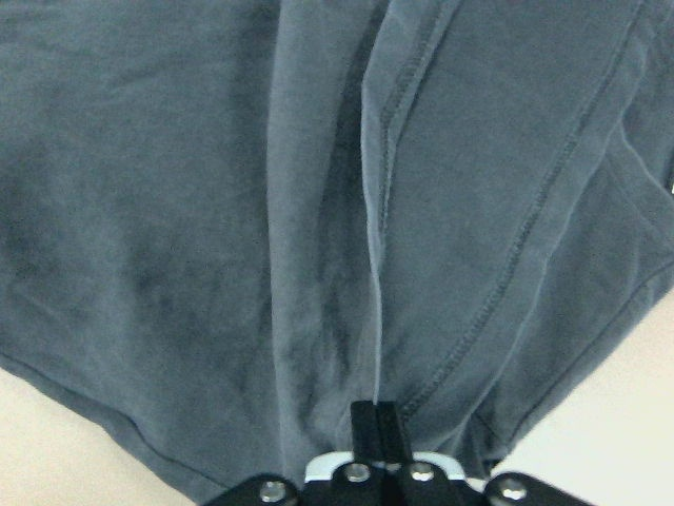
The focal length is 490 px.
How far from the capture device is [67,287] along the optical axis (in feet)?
0.613

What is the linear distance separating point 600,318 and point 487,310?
0.061 meters

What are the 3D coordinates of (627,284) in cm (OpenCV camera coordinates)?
(13.7, 1.6, 23.0)

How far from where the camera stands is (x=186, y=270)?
19.4 cm

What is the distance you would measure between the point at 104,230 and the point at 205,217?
0.038m

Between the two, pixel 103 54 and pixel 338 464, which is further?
pixel 103 54

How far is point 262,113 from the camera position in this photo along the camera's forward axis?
7.93 inches

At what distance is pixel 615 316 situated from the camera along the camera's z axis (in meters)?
0.229

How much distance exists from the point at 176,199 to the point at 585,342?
19.2 centimetres

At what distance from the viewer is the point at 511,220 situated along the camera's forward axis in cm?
21.9

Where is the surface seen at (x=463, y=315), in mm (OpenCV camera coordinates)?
(54, 28, 211)

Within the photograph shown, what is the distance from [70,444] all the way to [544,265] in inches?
8.45

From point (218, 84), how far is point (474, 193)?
11.9cm

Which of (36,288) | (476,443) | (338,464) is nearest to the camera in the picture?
(338,464)

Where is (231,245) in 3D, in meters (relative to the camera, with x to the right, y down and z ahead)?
(-0.044, -0.003, 0.198)

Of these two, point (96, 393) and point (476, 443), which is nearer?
point (96, 393)

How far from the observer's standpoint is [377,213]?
20.6cm

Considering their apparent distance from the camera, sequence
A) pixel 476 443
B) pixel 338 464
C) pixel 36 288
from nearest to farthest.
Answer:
1. pixel 338 464
2. pixel 36 288
3. pixel 476 443

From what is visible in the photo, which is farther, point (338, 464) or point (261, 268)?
point (261, 268)

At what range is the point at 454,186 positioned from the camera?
0.713ft

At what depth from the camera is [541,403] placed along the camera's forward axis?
8.70 inches

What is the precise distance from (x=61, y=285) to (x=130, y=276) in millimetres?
26

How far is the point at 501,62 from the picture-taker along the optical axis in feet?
0.736
